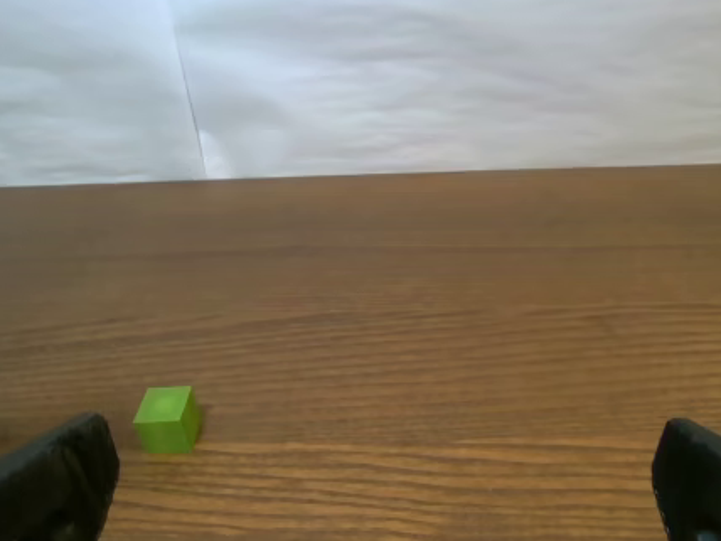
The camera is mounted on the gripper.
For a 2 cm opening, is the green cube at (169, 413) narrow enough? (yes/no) no
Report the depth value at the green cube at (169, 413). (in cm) 30.9 cm
